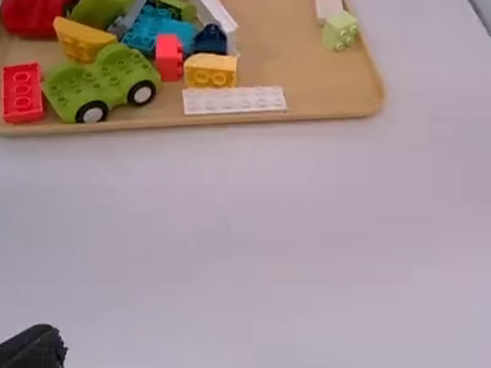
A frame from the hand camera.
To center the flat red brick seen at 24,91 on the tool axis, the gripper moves 24.3 centimetres left and 5.2 centimetres down.
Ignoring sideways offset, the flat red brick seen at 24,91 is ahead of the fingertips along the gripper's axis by 34.8 centimetres.
